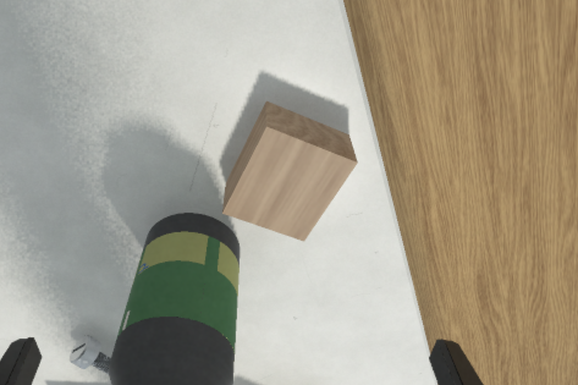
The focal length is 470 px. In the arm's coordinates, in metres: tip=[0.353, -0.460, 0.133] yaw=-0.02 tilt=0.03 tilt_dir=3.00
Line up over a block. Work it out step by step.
Block: at (287, 172)
Where the gripper would land: (248, 116)
Offset right in the picture ≈ 0.017 m
Offset up in the picture ≈ -0.014 m
Picture right, in the arm's axes = (cos(yaw), sin(yaw)) = (cos(-0.02), sin(-0.02)) = (1.000, -0.020)
Picture up, in the arm's axes = (-sin(yaw), cos(yaw)) = (0.020, 1.000)
Move = offset right · picture right + offset up · picture up = 0.017 · (1.000, -0.020) + (-0.014) · (0.020, 1.000) = (0.017, -0.014) m
New position = tip + move = (0.353, -0.460) + (0.017, -0.014) = (0.370, -0.474) m
Length of the move = √(0.017² + (-0.014)²) = 0.022 m
Lined up before moving (within 0.02 m)? 0.022 ≥ 0.02, so no
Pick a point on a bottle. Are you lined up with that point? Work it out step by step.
Bottle: at (175, 346)
Where the gripper would land: (248, 116)
Offset right in the picture ≈ -0.025 m
Offset up in the picture ≈ -0.057 m
Picture right, in the arm's axes = (cos(yaw), sin(yaw)) = (cos(-0.02), sin(-0.02)) = (1.000, -0.020)
Picture up, in the arm's axes = (-sin(yaw), cos(yaw)) = (0.020, 1.000)
Move = offset right · picture right + offset up · picture up = -0.025 · (1.000, -0.020) + (-0.057) · (0.020, 1.000) = (-0.026, -0.057) m
New position = tip + move = (0.353, -0.460) + (-0.026, -0.057) = (0.327, -0.517) m
Length of the move = √((-0.026)² + (-0.057)²) = 0.063 m
Lined up (within 0.02 m)? 0.063 ≥ 0.02, so no
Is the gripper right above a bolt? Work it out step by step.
Bolt: at (89, 355)
Where the gripper would land: (248, 116)
Offset right in the picture ≈ -0.096 m
Offset up in the picture ≈ -0.160 m
Picture right, in the arm's axes = (cos(yaw), sin(yaw)) = (cos(-0.02), sin(-0.02)) = (1.000, -0.020)
Picture up, in the arm's axes = (-sin(yaw), cos(yaw)) = (0.020, 1.000)
Move = offset right · picture right + offset up · picture up = -0.096 · (1.000, -0.020) + (-0.160) · (0.020, 1.000) = (-0.099, -0.158) m
New position = tip + move = (0.353, -0.460) + (-0.099, -0.158) = (0.254, -0.618) m
Length of the move = √((-0.099)² + (-0.158)²) = 0.186 m
Lined up (within 0.02 m)? 0.186 ≥ 0.02, so no
